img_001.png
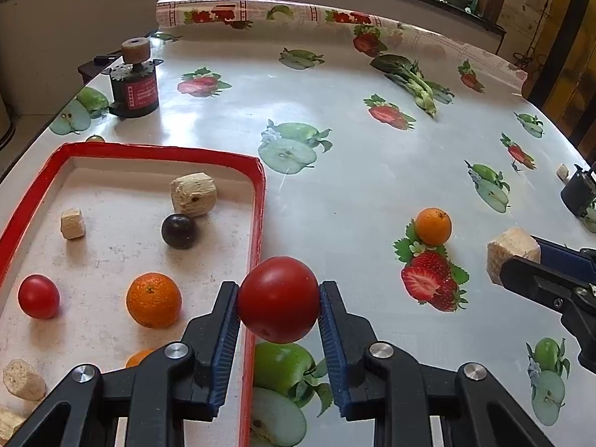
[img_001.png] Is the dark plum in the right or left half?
left
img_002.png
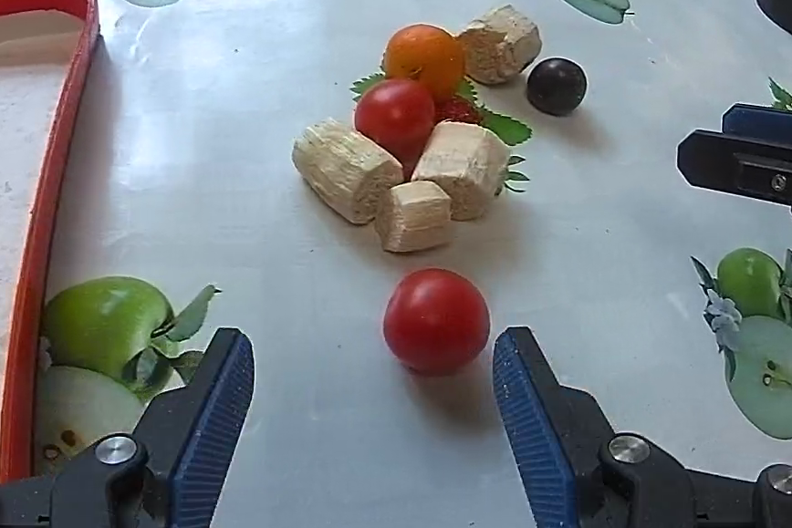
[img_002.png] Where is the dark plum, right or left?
right
